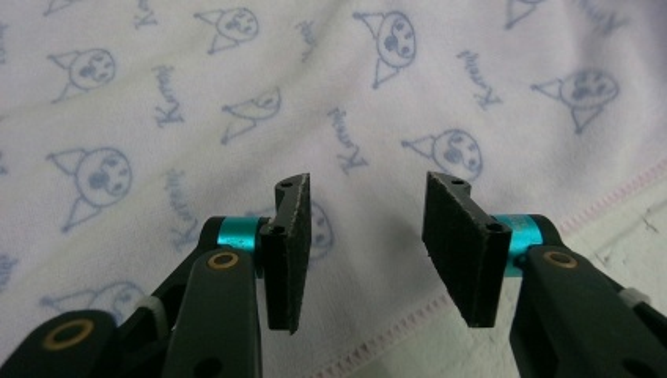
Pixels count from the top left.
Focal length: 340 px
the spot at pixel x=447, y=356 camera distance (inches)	3.8
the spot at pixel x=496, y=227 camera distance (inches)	2.7
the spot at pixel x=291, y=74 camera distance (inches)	5.3
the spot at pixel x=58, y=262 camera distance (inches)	4.2
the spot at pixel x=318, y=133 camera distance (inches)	4.9
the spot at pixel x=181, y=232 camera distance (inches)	4.4
